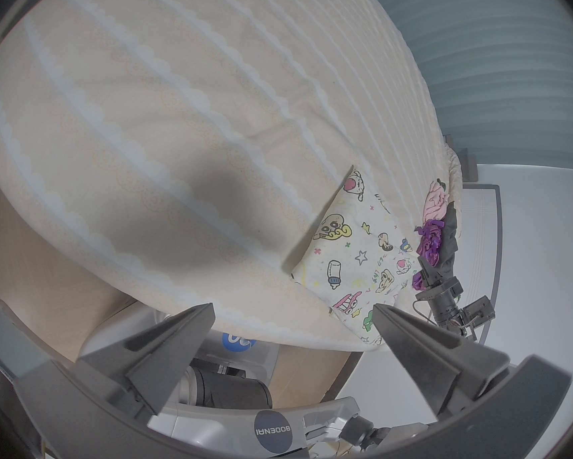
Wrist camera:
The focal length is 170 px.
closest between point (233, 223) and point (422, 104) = point (233, 223)
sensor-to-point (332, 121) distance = 23 cm
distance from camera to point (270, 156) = 18 cm
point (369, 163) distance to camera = 30 cm
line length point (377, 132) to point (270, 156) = 28 cm
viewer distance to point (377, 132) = 31 cm
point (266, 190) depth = 18 cm
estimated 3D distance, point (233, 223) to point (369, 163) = 27 cm
